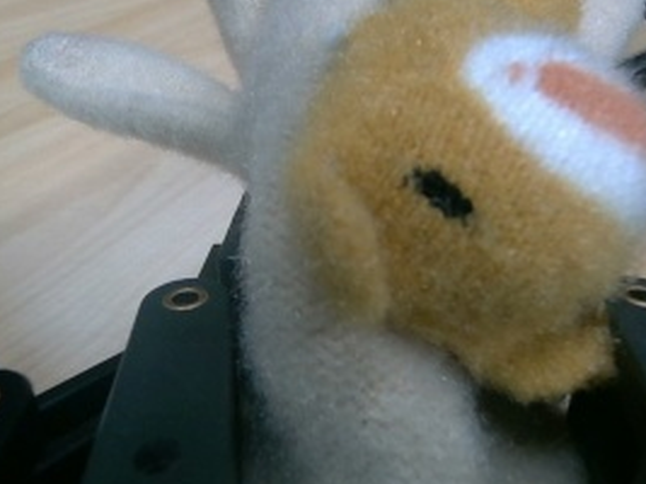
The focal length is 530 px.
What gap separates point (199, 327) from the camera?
0.240ft

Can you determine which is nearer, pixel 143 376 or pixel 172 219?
pixel 143 376

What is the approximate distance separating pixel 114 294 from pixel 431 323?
0.21 metres

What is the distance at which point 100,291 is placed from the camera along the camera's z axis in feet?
0.80

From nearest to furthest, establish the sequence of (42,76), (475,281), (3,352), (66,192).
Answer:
1. (475,281)
2. (42,76)
3. (3,352)
4. (66,192)

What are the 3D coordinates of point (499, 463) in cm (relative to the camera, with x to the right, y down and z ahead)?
(2.4, 3.0, 7.1)

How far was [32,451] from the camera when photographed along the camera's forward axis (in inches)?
2.46

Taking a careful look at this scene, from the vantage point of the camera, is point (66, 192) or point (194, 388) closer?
point (194, 388)

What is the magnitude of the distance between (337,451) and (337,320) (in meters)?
0.02

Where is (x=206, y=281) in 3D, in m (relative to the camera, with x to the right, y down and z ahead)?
(-0.018, 0.006, 0.084)

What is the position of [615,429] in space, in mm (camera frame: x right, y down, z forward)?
(38, 24, 66)

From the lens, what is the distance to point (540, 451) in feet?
0.24

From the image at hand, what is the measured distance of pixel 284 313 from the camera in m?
0.07

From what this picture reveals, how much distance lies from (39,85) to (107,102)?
0.048 feet

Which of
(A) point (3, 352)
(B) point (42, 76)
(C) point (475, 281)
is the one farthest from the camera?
(A) point (3, 352)

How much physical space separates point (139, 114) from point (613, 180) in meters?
0.08

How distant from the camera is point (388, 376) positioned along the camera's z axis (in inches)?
2.52

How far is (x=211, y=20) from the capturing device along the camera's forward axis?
0.34 metres

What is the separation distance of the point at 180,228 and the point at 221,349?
207mm

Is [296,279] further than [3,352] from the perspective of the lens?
No

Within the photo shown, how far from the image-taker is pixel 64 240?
0.25 m

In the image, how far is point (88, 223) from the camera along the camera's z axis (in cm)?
25.9

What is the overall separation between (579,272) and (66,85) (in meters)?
0.09
